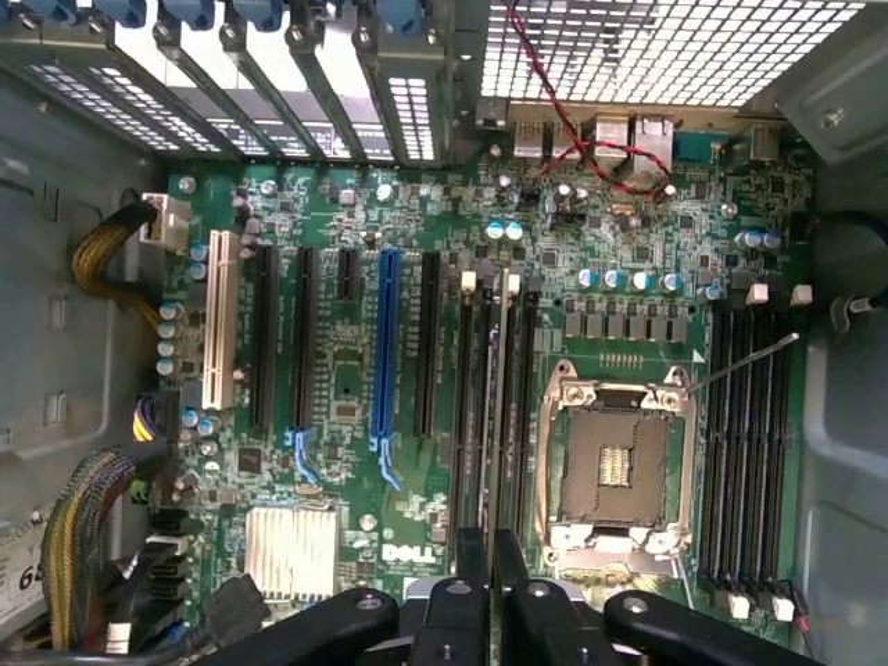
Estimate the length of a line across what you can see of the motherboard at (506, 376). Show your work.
Actual size ~ 31.8 cm
Edge pixels: (159, 361), (800, 390)
Size in pixels = sqrt((800 - 159)**2 + (390 - 361)**2) = 642 px
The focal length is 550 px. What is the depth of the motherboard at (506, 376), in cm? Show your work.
Depth = focal length * actual size / size in pixels = 550 * 31.8 / 642 = 27.2 cm
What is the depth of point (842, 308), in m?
0.247
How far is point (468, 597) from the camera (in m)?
0.098
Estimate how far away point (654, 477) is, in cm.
27.0
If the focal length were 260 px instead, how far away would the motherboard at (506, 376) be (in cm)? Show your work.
Depth = focal length * actual size / size in pixels = 260 * 31.8 / 642 = 12.9 cm
